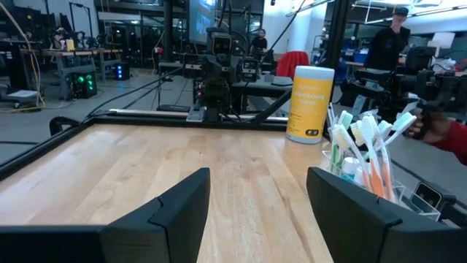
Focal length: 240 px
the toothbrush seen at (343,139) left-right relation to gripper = right
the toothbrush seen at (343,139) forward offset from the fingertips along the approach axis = 19.5 cm
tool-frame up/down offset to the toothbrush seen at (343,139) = down 5.8 cm
